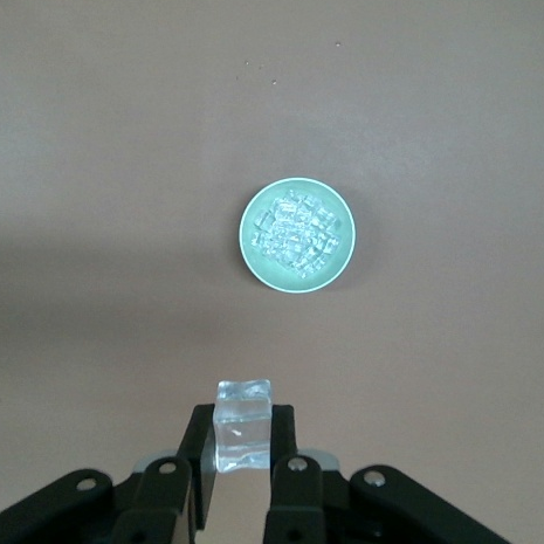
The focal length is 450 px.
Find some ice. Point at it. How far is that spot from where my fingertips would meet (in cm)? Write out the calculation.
Where the fingertips would meet: pixel (243, 429), depth ≈ 16.4 cm
Ice: pixel (300, 231), depth ≈ 55.5 cm
Ahead = object depth - fingertip depth = 55.5 - 16.4 = 39.1 cm
Right of the fingertips ≈ 4.4 cm
Down from the fingertips ≈ -10.1 cm
Total distance = √(ahead² + right² + down²) = √(39.1² + 4.4² + (-10.1)²) = 40.6 cm
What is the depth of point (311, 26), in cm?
53.8
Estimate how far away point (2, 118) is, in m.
0.555
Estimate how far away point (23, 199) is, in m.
0.571
